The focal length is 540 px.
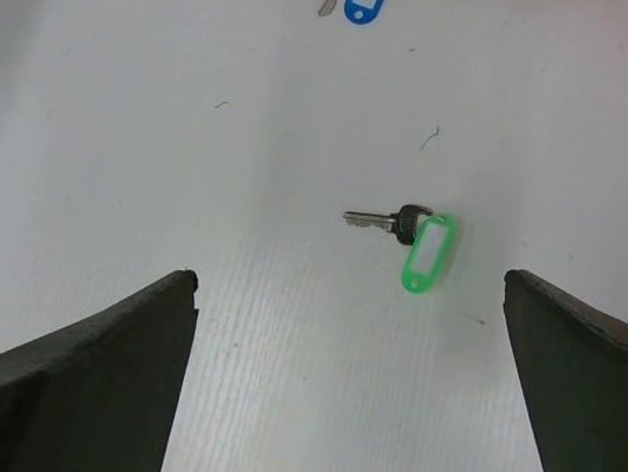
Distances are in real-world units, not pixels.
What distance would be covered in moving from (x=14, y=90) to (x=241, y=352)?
24.3 cm

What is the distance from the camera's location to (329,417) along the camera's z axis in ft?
1.022

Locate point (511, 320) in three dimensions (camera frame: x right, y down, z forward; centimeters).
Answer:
(5.3, 2.3, 14.3)

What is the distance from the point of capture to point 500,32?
1.042ft

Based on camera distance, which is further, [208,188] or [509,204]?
[208,188]

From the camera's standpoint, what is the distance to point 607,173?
0.965ft

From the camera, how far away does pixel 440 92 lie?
0.321m

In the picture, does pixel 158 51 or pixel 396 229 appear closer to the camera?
pixel 396 229

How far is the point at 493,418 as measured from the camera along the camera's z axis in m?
0.292

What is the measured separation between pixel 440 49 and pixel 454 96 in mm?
32

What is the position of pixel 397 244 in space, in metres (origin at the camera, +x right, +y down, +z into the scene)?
(0.049, 0.005, 0.315)

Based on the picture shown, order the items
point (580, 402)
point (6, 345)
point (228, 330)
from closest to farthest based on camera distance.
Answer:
point (580, 402) < point (228, 330) < point (6, 345)

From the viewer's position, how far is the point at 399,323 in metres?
0.310

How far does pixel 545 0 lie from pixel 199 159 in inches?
9.31

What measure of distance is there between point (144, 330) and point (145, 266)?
0.243 m

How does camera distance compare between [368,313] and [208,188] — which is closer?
[368,313]

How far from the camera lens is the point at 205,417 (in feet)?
1.074

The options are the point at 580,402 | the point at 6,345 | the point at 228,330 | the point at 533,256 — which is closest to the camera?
the point at 580,402

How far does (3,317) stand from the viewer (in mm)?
364

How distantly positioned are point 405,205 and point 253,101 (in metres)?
0.119

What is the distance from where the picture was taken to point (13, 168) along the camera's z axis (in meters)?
0.377

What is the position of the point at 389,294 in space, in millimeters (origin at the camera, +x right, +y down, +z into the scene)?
(44, 34, 313)
